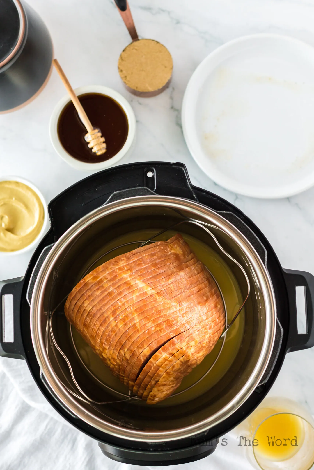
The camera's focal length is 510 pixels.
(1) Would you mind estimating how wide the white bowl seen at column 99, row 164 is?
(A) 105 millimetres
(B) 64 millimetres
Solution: (A)
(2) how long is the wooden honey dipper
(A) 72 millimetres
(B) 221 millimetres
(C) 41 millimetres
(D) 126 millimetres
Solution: (D)
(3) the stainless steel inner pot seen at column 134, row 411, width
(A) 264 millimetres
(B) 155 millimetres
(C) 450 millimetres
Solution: (A)
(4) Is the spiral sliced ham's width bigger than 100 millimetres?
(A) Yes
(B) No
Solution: (A)
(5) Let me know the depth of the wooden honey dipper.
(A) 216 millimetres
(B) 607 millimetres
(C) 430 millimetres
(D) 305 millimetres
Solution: (B)
